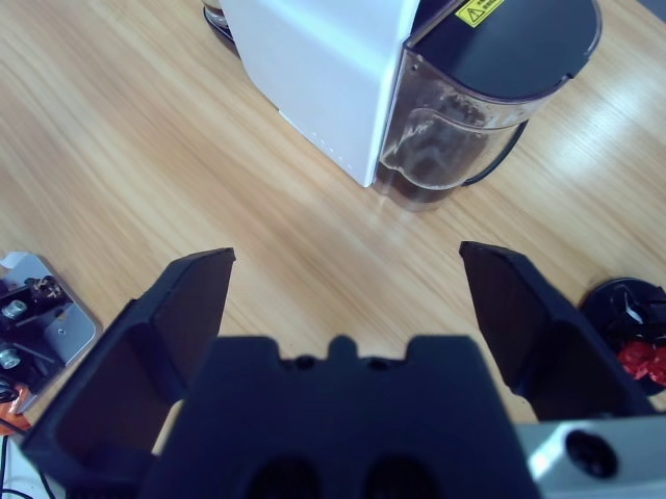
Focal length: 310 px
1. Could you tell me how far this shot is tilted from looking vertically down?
Approximately 12 degrees.
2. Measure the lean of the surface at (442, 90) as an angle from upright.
Approximately 4 degrees.
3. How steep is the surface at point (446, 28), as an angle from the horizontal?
Approximately 5 degrees.
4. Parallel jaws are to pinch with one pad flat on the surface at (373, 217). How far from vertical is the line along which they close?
Approximately 0 degrees.
